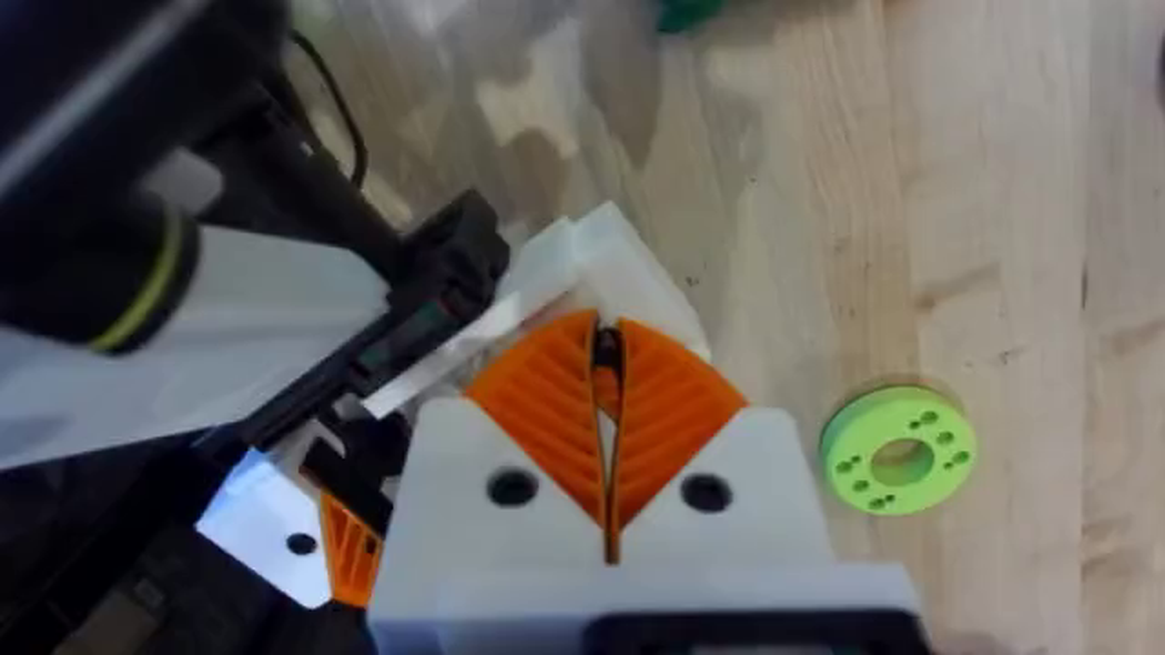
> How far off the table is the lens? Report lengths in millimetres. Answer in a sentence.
The camera is at 356 mm.
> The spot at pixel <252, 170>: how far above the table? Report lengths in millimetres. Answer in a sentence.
It's 184 mm up.
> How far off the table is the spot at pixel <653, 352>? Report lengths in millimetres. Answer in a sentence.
It's 224 mm up.
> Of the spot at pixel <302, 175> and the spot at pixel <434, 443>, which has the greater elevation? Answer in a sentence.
The spot at pixel <434, 443> is higher.
